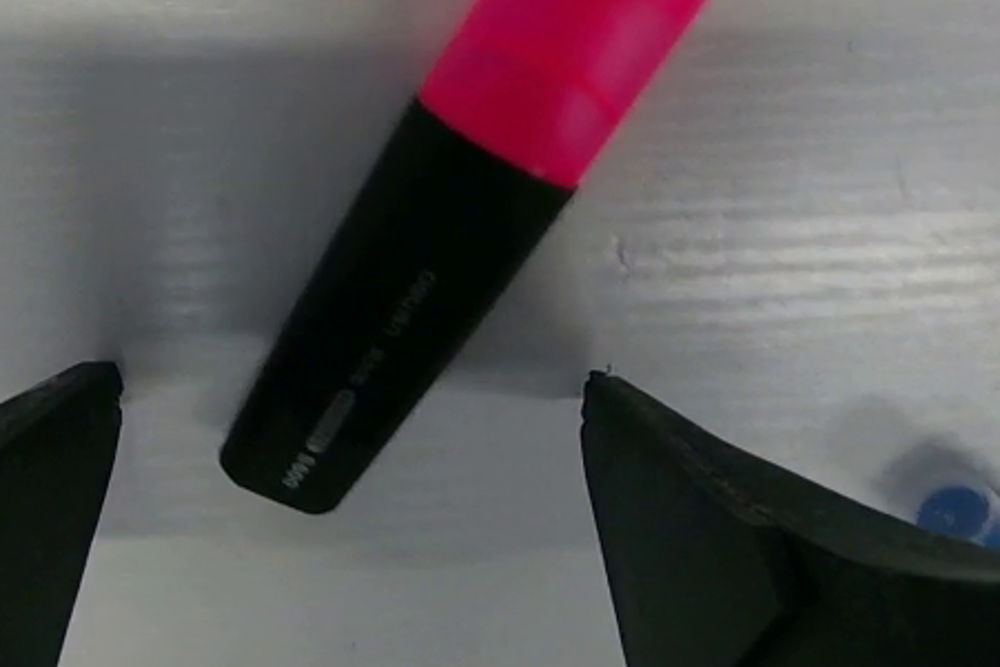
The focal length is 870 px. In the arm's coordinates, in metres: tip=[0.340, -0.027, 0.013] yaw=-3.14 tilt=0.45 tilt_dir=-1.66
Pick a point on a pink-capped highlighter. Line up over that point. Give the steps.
Pink-capped highlighter: at (584, 12)
Going straight down, the gripper lands at: (343, 388)
Offset right in the picture ≈ 0.030 m
Offset up in the picture ≈ 0.064 m
Picture right, in the arm's axes = (cos(yaw), sin(yaw)) = (cos(-3.14), sin(-3.14)) = (-1.000, -0.002)
Picture up, in the arm's axes = (-sin(yaw), cos(yaw)) = (0.002, -1.000)
Move = offset right × picture right + offset up × picture up = 0.030 × (-1.000, -0.002) + 0.064 × (0.002, -1.000) = (-0.030, -0.064) m
New position = tip + move = (0.340, -0.027) + (-0.030, -0.064) = (0.310, -0.091) m
Length of the move = √((-0.030)² + (-0.064)²) = 0.071 m
Lined up before the move (within 0.02 m)? 0.071 ≥ 0.02, so no
